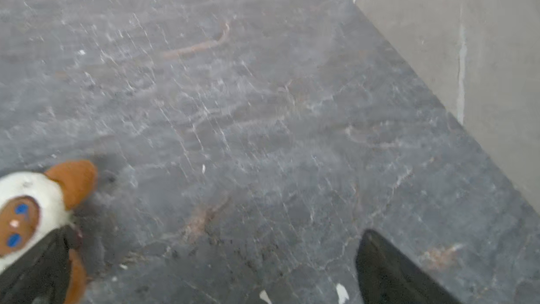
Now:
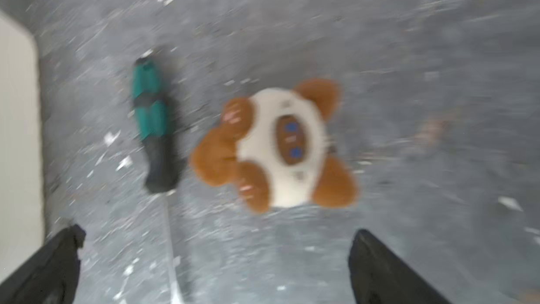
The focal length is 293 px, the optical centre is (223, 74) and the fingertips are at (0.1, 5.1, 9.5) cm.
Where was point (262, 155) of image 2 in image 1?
out of view
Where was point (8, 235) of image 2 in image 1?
out of view
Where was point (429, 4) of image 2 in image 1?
[207, 111]
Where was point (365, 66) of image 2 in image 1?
[145, 160]
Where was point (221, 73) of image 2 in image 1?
out of view
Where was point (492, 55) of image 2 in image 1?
[251, 152]
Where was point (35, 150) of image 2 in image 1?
out of view
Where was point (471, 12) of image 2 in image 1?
[237, 119]
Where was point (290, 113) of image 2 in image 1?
[25, 194]
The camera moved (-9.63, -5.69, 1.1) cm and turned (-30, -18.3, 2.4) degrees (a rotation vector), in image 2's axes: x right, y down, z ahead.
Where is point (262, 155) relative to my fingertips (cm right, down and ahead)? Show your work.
Same point in image 1: out of view, so can't triangulate
Estimated depth ≈ 19.0 cm
Right of the camera ≈ 2.5 cm
Down from the camera ≈ 4.9 cm
Offset = (right, down, depth) - fingertips = (2.5, 4.9, 19.0) - (0.1, 5.1, 9.5) = (2.4, -0.2, 9.5) cm
Would closing now pinch that exact spot? no
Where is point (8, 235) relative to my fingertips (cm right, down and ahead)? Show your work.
Same point in image 1: out of view, so can't triangulate
Estimated depth ≈ 19.5 cm
Right of the camera ≈ -14.4 cm
Down from the camera ≈ 10.0 cm
Offset = (right, down, depth) - fingertips = (-14.4, 10.0, 19.5) - (0.1, 5.1, 9.5) = (-14.5, 4.9, 10.0) cm
Would closing now pinch that exact spot? no
